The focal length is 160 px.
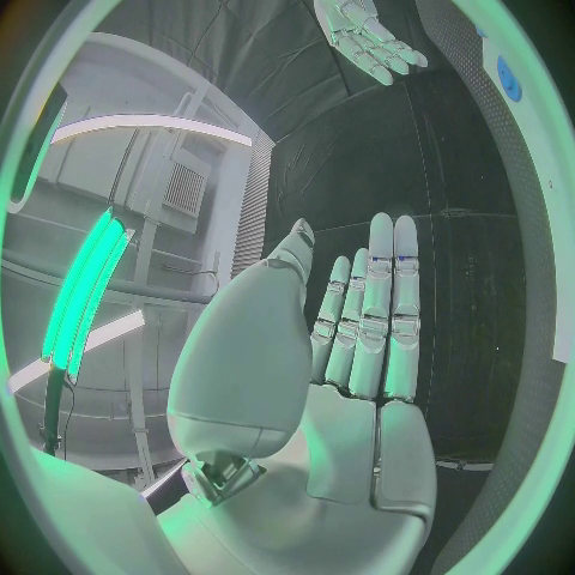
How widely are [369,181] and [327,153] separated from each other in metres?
0.325

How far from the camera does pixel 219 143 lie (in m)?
1.857

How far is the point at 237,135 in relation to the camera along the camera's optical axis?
139.1 cm

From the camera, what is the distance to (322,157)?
2.810ft

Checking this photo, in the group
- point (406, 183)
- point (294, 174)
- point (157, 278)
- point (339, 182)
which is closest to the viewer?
point (406, 183)

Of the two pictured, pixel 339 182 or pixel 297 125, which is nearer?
pixel 339 182

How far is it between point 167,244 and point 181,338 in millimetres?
1037

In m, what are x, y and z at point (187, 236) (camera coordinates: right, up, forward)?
(-1.358, 0.576, 1.881)

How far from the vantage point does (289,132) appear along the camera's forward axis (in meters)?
1.086

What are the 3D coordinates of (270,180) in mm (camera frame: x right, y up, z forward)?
(-152, 695, 1169)

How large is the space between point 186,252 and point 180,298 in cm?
50.9

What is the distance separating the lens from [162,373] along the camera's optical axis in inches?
62.53

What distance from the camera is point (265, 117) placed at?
3.231 ft

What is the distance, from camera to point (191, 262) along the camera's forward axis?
197.6 centimetres

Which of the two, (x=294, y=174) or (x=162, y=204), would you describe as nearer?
(x=294, y=174)

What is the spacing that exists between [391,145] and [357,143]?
7.46 inches

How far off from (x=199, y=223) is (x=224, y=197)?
501 millimetres

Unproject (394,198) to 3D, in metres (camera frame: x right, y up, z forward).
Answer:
(0.471, 0.331, 0.596)

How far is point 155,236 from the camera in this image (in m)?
1.562

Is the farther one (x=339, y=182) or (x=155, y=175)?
(x=155, y=175)

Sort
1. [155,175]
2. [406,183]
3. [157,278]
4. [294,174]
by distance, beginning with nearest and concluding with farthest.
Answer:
[406,183]
[294,174]
[155,175]
[157,278]

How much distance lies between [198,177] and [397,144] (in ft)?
7.071

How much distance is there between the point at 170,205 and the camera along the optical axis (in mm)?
1558
